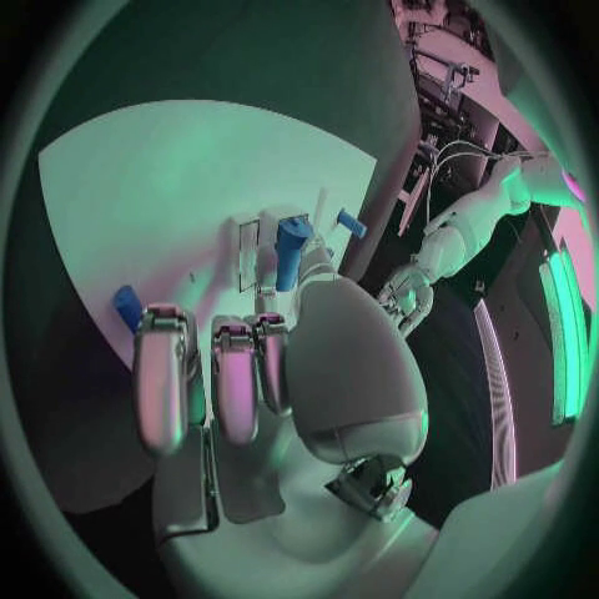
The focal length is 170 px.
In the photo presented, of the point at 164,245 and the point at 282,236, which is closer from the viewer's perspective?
the point at 164,245

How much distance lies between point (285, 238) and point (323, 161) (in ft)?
0.30

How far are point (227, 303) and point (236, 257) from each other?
4.3 cm

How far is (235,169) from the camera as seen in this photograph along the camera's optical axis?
3.91 inches

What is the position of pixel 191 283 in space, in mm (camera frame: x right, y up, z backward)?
(-82, 9, -118)

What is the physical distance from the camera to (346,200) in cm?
24.0

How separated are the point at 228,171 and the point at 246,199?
0.080 feet

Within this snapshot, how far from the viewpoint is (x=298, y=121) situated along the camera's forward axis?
0.367ft

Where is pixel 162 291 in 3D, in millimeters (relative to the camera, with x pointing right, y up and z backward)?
(-96, 4, -100)

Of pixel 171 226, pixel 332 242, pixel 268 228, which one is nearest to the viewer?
pixel 171 226

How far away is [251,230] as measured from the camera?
0.12 metres

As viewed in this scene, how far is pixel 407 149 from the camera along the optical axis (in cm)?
36.3

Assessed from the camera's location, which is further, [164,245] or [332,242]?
[332,242]

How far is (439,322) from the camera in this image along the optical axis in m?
1.36

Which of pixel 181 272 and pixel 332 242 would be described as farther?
pixel 332 242

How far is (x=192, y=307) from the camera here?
0.421 feet

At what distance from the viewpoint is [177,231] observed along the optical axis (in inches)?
3.57

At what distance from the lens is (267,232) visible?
0.14m

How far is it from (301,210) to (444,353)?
1.70m

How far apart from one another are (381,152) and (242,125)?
11.50 inches

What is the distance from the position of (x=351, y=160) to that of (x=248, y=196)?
0.16m

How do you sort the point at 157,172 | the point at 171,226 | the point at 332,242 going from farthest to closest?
the point at 332,242 → the point at 171,226 → the point at 157,172

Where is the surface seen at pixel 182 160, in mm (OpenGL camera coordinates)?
(-65, 63, -71)
